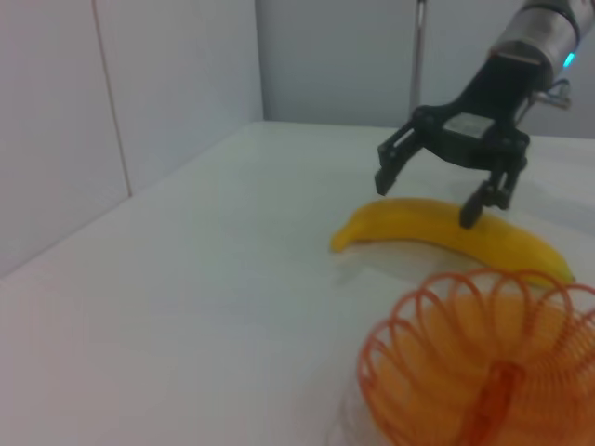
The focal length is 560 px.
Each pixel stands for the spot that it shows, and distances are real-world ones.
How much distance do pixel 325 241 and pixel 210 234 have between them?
0.361ft

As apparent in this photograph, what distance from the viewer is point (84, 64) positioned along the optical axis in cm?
52.9

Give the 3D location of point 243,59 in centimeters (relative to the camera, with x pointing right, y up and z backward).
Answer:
(-6.9, 24.0, -81.6)

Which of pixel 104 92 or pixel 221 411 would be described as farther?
pixel 104 92

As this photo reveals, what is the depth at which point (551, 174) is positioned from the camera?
0.614 metres

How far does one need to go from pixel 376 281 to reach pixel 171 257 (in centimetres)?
18.0

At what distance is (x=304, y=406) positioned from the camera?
321 mm

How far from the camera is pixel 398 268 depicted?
17.84 inches

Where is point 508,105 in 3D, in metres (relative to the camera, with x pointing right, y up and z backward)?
(0.164, 0.091, -0.431)

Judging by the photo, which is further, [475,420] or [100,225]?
[100,225]

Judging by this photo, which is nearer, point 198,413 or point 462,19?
point 198,413

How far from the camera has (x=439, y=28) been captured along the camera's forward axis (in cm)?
78.9

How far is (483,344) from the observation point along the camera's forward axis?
348 mm

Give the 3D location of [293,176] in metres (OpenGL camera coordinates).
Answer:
(0.003, 0.058, -0.658)

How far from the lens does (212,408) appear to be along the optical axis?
0.325m

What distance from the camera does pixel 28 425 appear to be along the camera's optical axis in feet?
1.059

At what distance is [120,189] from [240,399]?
0.340 m

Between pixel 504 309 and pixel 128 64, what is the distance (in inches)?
17.14

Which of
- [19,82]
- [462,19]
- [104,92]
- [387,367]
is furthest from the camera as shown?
[462,19]

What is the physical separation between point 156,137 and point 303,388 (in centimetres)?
40.2

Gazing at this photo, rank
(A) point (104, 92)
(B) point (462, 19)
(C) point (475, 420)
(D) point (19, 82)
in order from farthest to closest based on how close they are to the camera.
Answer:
(B) point (462, 19) → (A) point (104, 92) → (D) point (19, 82) → (C) point (475, 420)

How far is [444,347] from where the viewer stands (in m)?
0.352

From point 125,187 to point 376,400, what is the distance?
392 millimetres
